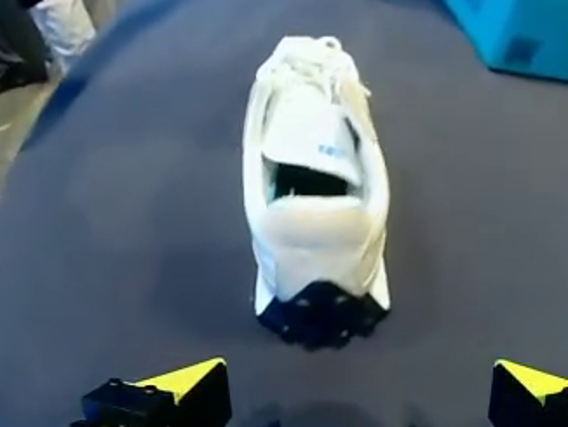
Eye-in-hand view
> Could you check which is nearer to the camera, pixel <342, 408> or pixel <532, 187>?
pixel <342, 408>
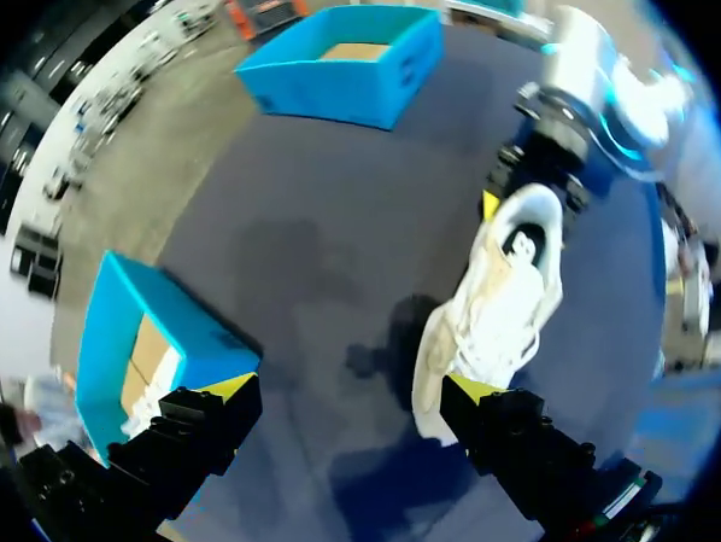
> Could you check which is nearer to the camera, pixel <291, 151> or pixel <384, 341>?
pixel <384, 341>
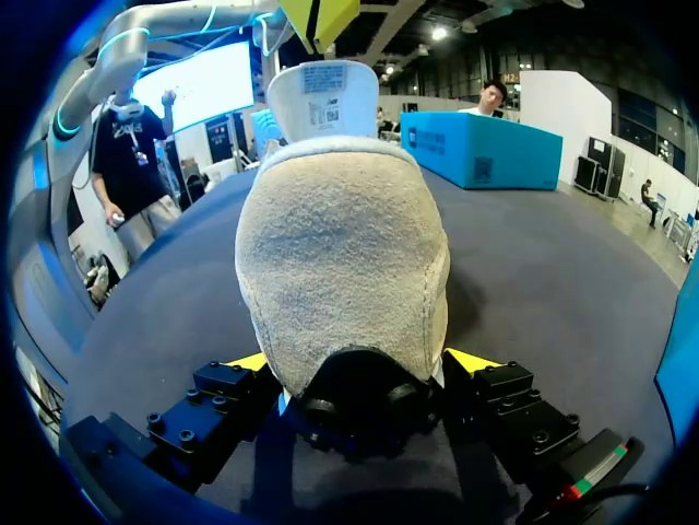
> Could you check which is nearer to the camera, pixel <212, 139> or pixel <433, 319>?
pixel <433, 319>
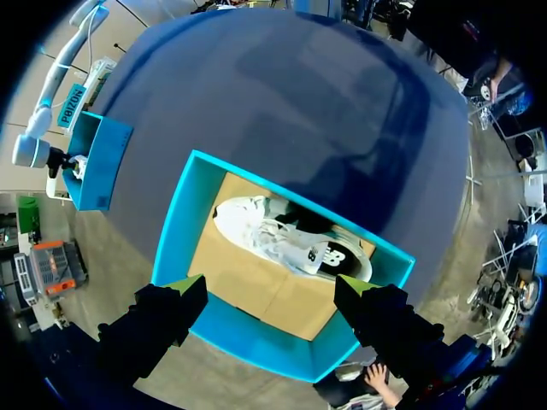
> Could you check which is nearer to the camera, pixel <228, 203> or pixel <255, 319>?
pixel <228, 203>
